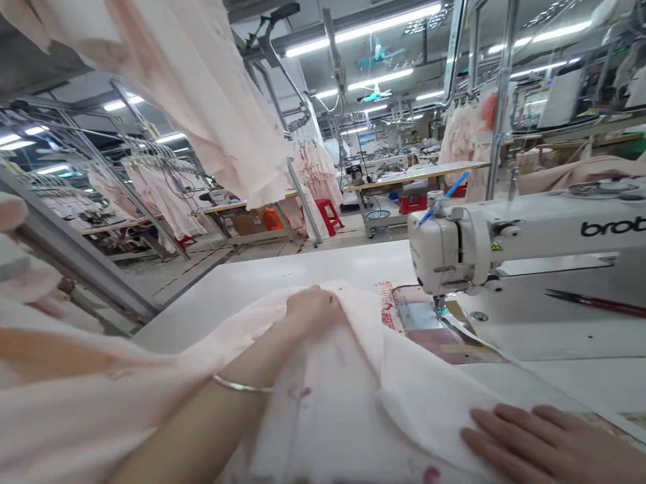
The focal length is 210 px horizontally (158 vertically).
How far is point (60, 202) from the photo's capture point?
2922 millimetres

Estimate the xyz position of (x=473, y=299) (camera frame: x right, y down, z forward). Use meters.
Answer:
(0.251, 0.126, 0.345)

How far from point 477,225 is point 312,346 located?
1.003ft

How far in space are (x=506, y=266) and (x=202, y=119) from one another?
26.62 inches

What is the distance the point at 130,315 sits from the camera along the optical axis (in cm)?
52.2

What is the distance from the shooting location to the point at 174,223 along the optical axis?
244.4 centimetres

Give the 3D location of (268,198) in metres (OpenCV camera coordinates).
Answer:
(-0.142, -0.150, 0.566)

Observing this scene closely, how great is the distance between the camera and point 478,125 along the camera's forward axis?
5.896ft

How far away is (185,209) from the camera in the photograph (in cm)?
222.1

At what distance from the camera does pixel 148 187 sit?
92.01 inches

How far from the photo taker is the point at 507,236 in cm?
18.2

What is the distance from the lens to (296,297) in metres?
0.34

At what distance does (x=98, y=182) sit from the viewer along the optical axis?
234.6 cm

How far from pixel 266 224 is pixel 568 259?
2971 mm

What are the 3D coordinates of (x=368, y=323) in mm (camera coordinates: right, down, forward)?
(67, 158, 310)
